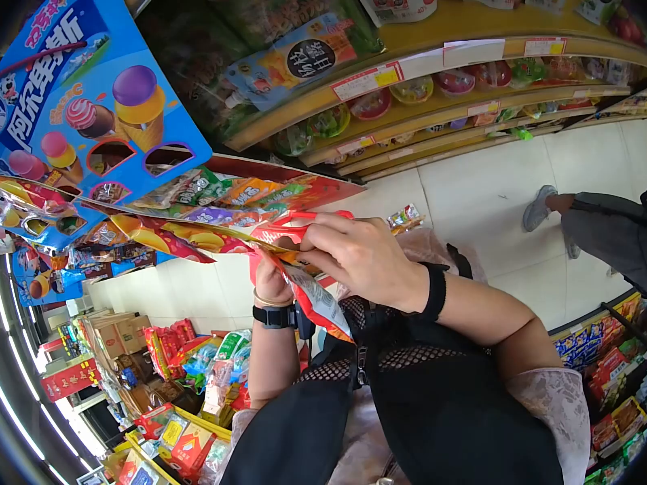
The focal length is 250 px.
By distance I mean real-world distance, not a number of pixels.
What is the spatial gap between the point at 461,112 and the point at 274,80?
0.444 m

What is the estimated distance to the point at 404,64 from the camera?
9.36 inches

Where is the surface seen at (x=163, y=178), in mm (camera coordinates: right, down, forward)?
(-167, -65, 214)

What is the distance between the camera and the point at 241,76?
9.44 inches

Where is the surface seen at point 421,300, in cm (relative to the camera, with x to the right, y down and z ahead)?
(10.0, 6.0, 23.5)

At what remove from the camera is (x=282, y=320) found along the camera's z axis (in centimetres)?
37.6

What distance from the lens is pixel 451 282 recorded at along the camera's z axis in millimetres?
245

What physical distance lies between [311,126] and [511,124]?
2.386ft

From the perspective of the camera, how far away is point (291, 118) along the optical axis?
32.9cm

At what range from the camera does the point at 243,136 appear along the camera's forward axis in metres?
0.350

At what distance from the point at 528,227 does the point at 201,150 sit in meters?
1.515

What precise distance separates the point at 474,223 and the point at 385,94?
104.4cm

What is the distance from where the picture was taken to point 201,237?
0.191m

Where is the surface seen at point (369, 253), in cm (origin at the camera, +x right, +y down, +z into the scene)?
(4.0, 0.9, 21.5)

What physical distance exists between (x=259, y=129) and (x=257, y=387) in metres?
0.406

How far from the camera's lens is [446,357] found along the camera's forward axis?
197 mm

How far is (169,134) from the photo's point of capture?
0.171 metres

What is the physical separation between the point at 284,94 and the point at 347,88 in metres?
0.082
